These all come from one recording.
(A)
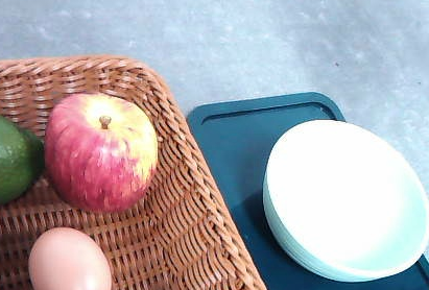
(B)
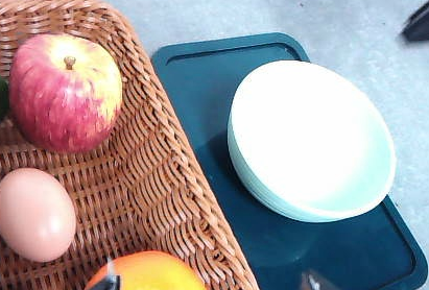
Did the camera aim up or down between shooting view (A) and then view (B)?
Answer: down
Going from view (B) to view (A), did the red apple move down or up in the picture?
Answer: down
